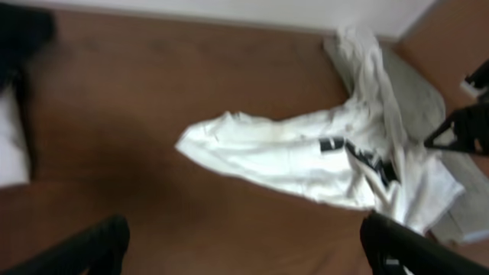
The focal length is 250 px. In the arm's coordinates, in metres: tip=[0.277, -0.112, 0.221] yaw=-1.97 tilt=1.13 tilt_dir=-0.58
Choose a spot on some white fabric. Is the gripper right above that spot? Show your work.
White fabric: at (14, 157)
Going straight down, the gripper lands: below the picture
Error right in the picture ≈ -0.175 m
Error up in the picture ≈ 0.099 m
Picture right, in the arm's axes = (cos(yaw), sin(yaw)) = (cos(-1.97), sin(-1.97)) = (-0.389, -0.921)
Picture up, in the arm's axes = (-sin(yaw), cos(yaw)) = (0.921, -0.389)
Move = error right × picture right + error up × picture up = -0.175 × (-0.389, -0.921) + 0.099 × (0.921, -0.389) = (0.159, 0.123) m
New position = tip + move = (0.277, -0.112) + (0.159, 0.123) = (0.436, 0.011) m
Distance to move = √(0.159² + 0.123²) = 0.201 m
Lined up (within 0.02 m)? 0.201 ≥ 0.02, so no
